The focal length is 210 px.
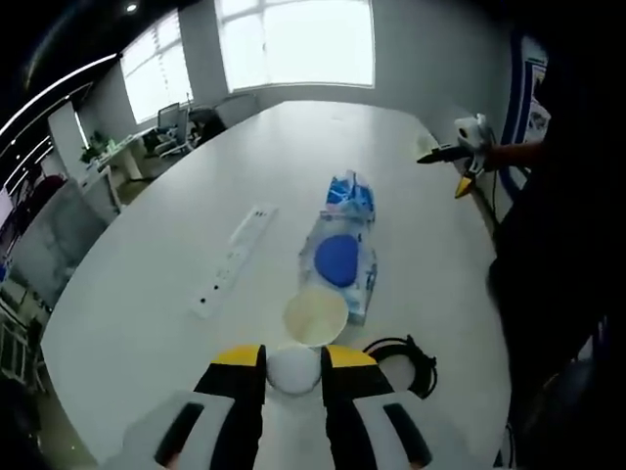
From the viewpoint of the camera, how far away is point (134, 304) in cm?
34.1

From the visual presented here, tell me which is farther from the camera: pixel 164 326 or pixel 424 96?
pixel 424 96

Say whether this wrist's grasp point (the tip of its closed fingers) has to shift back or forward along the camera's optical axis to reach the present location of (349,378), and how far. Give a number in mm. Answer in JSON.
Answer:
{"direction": "back", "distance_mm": 54}

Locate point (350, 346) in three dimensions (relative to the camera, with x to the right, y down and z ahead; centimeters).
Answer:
(6.6, 14.2, 27.0)

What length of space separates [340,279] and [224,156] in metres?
0.738

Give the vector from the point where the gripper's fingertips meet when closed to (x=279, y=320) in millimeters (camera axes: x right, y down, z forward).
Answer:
(-37, 63, 182)

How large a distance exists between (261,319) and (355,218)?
0.264m

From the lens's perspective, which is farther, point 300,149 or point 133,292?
point 300,149

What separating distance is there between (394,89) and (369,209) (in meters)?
1.906

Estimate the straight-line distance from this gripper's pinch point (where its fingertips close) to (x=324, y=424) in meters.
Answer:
0.200

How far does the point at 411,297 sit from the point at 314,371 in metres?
0.279

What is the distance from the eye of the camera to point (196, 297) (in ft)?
1.129

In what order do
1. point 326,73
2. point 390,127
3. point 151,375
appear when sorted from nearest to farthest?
point 151,375 < point 390,127 < point 326,73

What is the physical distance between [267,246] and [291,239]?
0.165 ft

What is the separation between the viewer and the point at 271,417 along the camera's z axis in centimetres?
21.1

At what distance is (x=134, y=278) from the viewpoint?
1.273 feet

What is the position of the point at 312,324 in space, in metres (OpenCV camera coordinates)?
(0.009, 0.089, 0.230)

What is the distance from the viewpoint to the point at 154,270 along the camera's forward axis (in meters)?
0.397

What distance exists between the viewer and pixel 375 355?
0.247 meters

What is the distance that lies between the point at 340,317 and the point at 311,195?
350mm

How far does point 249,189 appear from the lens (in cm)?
55.3

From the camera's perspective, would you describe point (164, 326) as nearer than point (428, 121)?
Yes

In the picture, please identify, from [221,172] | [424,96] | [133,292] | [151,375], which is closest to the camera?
[151,375]

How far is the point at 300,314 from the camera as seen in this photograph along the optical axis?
0.236 meters

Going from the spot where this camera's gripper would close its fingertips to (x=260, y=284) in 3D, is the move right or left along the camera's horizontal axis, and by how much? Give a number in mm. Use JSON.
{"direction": "left", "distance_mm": 74}

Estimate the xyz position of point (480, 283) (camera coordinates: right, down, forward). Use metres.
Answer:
(0.345, 0.071, 0.294)

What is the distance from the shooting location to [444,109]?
1356 millimetres
